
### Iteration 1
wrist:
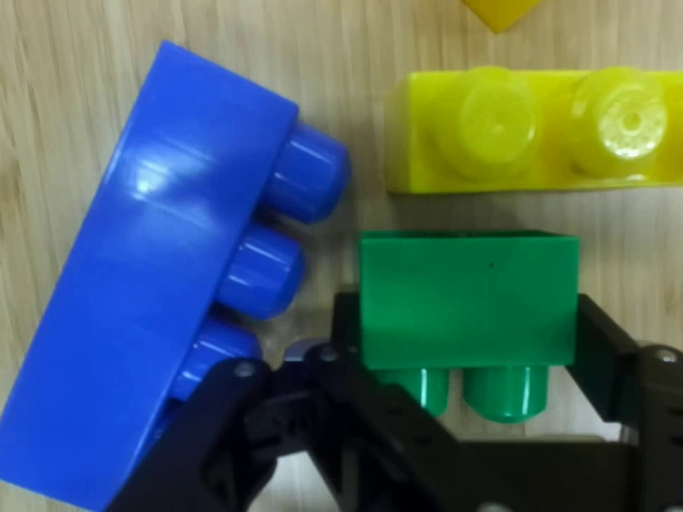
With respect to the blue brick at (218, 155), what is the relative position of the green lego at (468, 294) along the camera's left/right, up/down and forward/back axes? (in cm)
right 6.6 centimeters / down 3.7 centimeters / forward 0.5 centimeters

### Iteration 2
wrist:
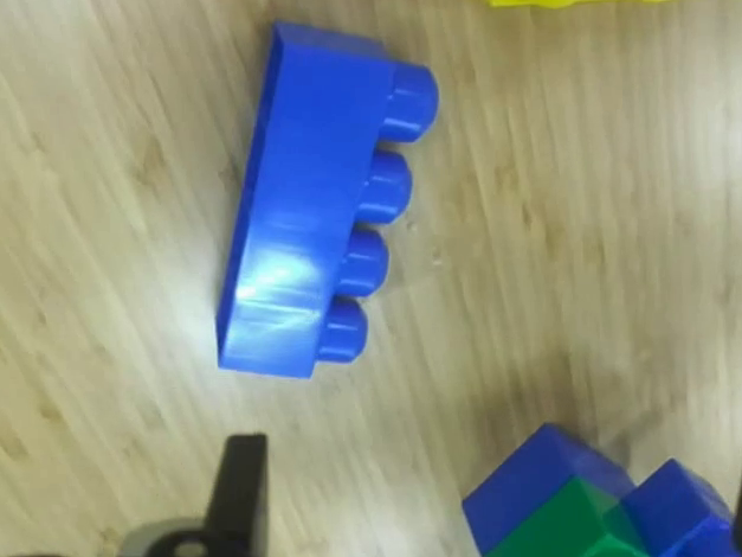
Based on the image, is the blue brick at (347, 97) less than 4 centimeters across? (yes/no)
no
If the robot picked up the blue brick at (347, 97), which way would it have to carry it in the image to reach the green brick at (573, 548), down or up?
down
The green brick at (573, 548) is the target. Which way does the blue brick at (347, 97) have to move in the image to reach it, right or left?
right
